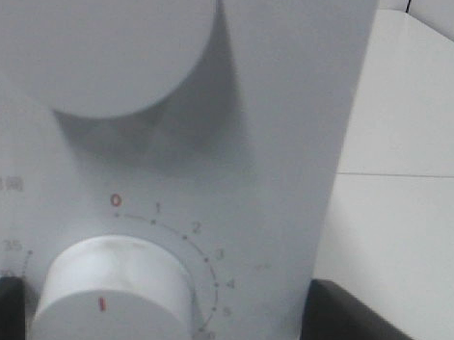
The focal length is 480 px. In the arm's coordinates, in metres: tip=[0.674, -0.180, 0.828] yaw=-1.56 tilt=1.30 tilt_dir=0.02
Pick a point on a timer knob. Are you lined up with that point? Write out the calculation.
Timer knob: pixel (111, 330)
Going straight down, the gripper lands at: (165, 313)
Error right in the picture ≈ -0.012 m
Error up in the picture ≈ -0.012 m
Picture right, in the arm's axes = (cos(yaw), sin(yaw)) = (cos(-1.56), sin(-1.56)) = (0.011, -1.000)
Picture up, in the arm's axes = (-sin(yaw), cos(yaw)) = (1.000, 0.011)
Move = error right × picture right + error up × picture up = -0.012 × (0.011, -1.000) + (-0.012) × (1.000, 0.011) = (-0.012, 0.012) m
New position = tip + move = (0.674, -0.180) + (-0.012, 0.012) = (0.662, -0.168) m
Distance to move = √((-0.012)² + 0.012²) = 0.017 m
Lined up (within 0.02 m)? 0.017 < 0.02, so yes
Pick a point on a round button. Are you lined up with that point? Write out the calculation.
Round button: pixel (98, 45)
Going straight down, the gripper lands at: (165, 313)
Error right in the picture ≈ -0.009 m
Error up in the picture ≈ -0.007 m (measured in the arm's xy plane; from this camera angle, the point appears above the landing spot)
Picture right, in the arm's axes = (cos(yaw), sin(yaw)) = (cos(-1.56), sin(-1.56)) = (0.011, -1.000)
Picture up, in the arm's axes = (-sin(yaw), cos(yaw)) = (1.000, 0.011)
Move = error right × picture right + error up × picture up = -0.009 × (0.011, -1.000) + (-0.007) × (1.000, 0.011) = (-0.007, 0.009) m
New position = tip + move = (0.674, -0.180) + (-0.007, 0.009) = (0.667, -0.171) m
Distance to move = √((-0.007)² + 0.009²) = 0.011 m
Lined up (within 0.02 m)? 0.011 < 0.02, so yes
